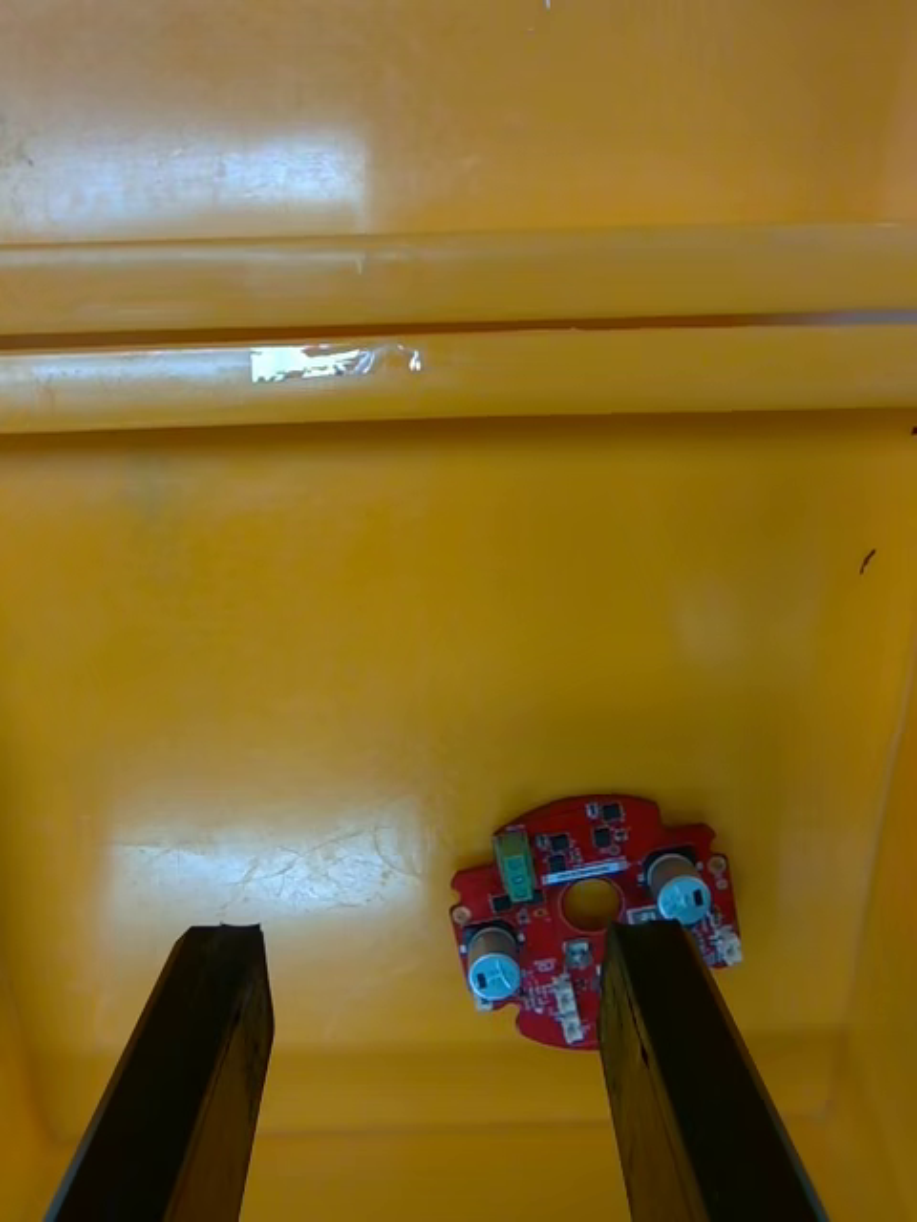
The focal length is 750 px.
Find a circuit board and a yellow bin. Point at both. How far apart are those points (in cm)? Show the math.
Circuit board: at (524, 905), depth ~ 24.3 cm
Yellow bin: at (348, 455), depth ~ 20.6 cm
Gap in the image plane ~ 14.9 cm
Depth gap = 24.3 - 20.6 = 3.7 cm
Total distance = sqrt(gap in the image plane**2 + depth gap**2) = sqrt(14.9**2 + 3.7**2) = 15.4 cm
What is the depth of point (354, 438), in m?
0.205
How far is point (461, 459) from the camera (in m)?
0.207
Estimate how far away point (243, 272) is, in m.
0.132
